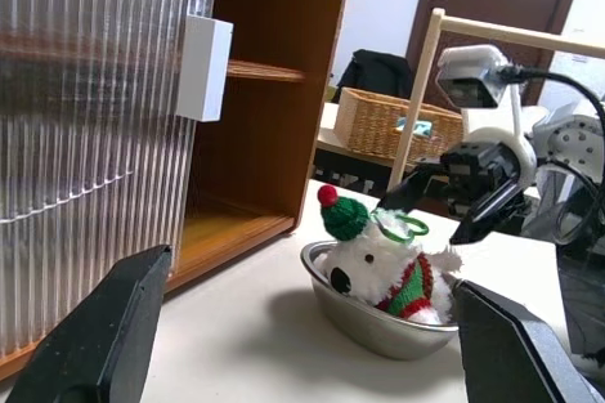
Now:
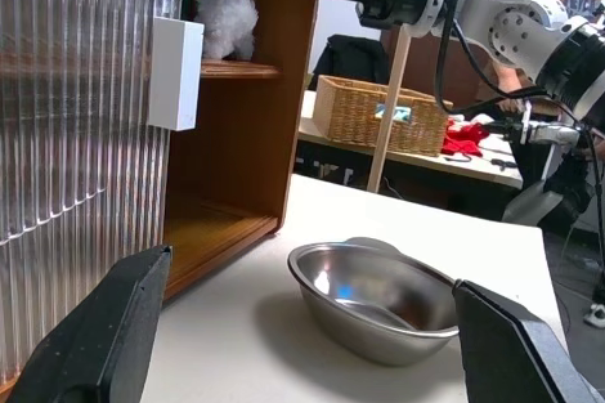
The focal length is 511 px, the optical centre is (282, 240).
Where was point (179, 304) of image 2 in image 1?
[194, 293]
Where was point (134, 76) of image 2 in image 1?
[166, 69]
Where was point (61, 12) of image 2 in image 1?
[103, 4]
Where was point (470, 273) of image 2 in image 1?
[481, 281]
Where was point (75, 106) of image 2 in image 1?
[109, 92]
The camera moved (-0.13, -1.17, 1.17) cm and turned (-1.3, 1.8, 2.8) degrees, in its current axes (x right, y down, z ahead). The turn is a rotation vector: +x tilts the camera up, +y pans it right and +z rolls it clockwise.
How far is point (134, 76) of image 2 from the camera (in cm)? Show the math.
Same point in image 1: (166, 69)
Lens distortion: small
Corrected for the turn = (166, 69) rotated by (1.3, -1.8, -2.8) degrees = (139, 61)
Disparity in y = 61 - 76 = -15 px
Pixels from centre = 61 - 240 = -179 px
Depth = (focal length * move down - pixels from centre * move ahead) / disparity = (511 * (-1.17) - (-179) * 1.17) / (-15) = (-597.87 - (-209.43)) / (-15) = -388.44 / (-15) = 25.9 cm
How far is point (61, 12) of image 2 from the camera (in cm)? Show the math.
Same point in image 1: (103, 4)
Lens distortion: small
Corrected for the turn = (103, 4) rotated by (1.3, -1.8, -2.8) degrees = (71, -3)
Disparity in y = -3 - 12 = -15 px
Pixels from centre = -3 - 240 = -243 px
Depth = (focal length * move down - pixels from centre * move ahead) / disparity = (511 * (-1.17) - (-243) * 1.17) / (-15) = (-597.87 - (-284.31)) / (-15) = -313.56 / (-15) = 20.9 cm
